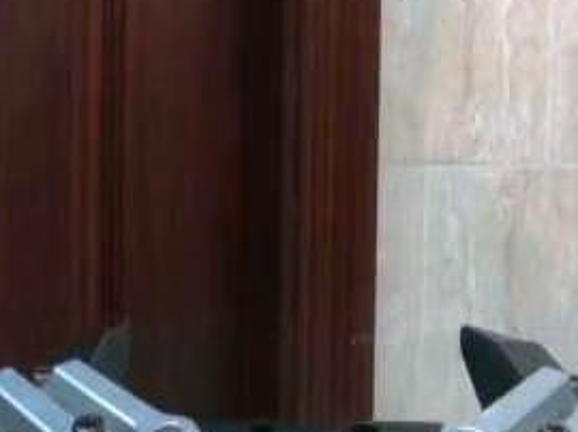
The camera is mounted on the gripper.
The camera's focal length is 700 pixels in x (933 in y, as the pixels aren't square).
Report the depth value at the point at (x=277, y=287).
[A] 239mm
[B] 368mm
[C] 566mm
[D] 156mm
C
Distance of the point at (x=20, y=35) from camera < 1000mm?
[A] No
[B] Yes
B
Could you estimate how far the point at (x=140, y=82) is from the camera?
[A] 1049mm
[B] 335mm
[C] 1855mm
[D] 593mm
D
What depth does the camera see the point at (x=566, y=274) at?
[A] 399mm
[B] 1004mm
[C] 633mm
C
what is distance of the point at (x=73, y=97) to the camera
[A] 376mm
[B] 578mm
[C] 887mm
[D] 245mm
B
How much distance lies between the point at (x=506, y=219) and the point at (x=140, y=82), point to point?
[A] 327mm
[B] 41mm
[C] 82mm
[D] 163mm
A
